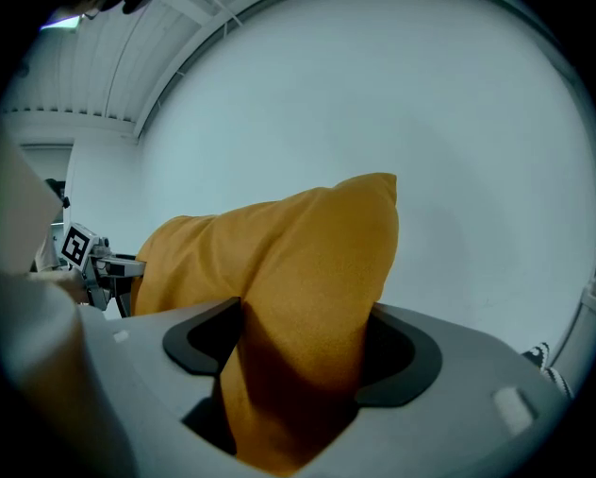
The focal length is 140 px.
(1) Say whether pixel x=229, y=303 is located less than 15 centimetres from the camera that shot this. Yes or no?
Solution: yes
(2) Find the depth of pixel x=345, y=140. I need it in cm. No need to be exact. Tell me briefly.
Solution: The camera sees pixel x=345, y=140 at a depth of 28 centimetres.
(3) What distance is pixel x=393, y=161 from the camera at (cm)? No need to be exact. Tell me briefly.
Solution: Pixel x=393, y=161 lies at roughly 25 centimetres from the camera.
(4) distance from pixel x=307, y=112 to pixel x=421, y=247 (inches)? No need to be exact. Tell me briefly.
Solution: Between pixel x=307, y=112 and pixel x=421, y=247, the distance is 17 inches.
